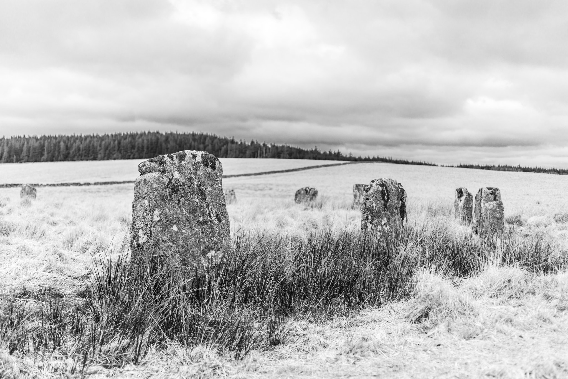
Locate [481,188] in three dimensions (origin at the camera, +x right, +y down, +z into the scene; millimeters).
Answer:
(4956, -14, 9117)

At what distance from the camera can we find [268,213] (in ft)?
41.3

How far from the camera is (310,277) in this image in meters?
4.18

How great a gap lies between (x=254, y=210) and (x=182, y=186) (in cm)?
812

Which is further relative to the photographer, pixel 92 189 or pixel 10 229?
pixel 92 189

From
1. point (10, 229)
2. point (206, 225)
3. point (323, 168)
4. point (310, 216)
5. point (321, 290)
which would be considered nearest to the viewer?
point (321, 290)

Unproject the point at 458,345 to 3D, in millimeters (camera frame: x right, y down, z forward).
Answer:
(1456, 1307, 3041)

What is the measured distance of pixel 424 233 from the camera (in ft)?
20.5

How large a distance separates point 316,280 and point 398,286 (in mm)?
1026

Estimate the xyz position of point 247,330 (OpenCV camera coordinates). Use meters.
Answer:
(-0.32, 1.24, 3.22)

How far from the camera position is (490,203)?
870 cm

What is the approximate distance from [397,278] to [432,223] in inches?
125

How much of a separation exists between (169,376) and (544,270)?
5073mm

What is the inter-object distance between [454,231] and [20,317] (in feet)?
22.9

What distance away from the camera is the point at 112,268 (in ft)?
13.5

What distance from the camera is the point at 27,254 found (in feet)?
18.7

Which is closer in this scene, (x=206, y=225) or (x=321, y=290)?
(x=321, y=290)

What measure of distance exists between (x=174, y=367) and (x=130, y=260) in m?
2.22

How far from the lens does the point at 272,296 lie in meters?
3.73

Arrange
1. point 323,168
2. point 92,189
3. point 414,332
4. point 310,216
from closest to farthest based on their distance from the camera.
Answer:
point 414,332 → point 310,216 → point 92,189 → point 323,168

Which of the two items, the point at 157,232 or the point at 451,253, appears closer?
the point at 157,232

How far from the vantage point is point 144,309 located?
321 cm

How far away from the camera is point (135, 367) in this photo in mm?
2684
